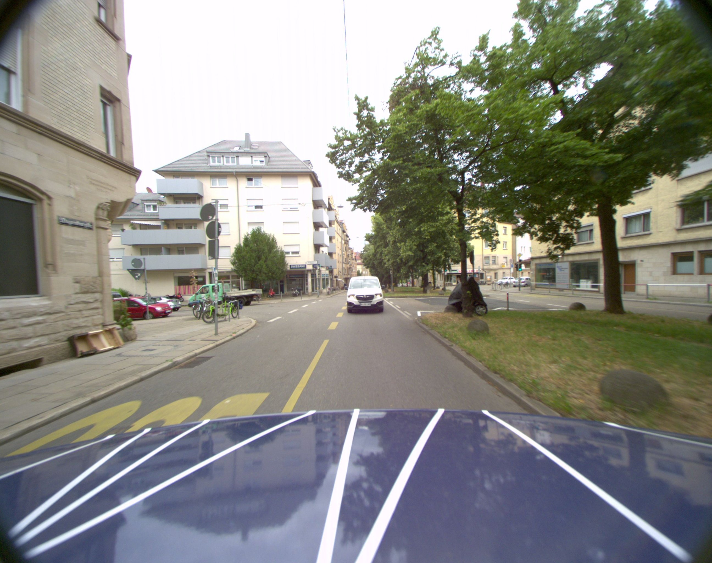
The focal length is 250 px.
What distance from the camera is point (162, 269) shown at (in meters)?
29.9

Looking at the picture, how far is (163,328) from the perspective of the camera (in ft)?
35.2

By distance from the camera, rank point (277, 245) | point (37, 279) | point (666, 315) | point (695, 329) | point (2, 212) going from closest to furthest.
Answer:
point (2, 212) → point (37, 279) → point (695, 329) → point (666, 315) → point (277, 245)

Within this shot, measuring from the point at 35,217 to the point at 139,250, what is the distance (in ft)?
103

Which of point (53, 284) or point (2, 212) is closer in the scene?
point (2, 212)

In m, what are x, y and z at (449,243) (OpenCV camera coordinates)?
(8.13, -3.60, 22.10)

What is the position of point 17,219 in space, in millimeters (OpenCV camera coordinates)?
(-6632, -1261, 4873)

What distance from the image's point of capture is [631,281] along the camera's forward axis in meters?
17.9

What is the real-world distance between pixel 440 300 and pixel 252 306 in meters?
15.5

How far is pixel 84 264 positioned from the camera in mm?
5883

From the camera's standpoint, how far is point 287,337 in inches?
312

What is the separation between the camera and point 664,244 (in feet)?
50.0

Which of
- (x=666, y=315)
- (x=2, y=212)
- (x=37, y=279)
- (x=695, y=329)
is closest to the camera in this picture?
(x=2, y=212)

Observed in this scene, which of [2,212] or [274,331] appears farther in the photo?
[274,331]

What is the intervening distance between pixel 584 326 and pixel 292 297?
2563cm

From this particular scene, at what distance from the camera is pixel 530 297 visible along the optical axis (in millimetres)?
19772

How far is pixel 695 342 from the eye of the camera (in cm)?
490

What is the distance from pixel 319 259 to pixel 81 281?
27.2 meters

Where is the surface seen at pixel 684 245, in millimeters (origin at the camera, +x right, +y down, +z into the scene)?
(18852, -2234, 14409)

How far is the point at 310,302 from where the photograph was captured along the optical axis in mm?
22745

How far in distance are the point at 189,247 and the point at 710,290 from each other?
42.8 m

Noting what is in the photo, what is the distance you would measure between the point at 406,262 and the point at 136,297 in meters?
20.9
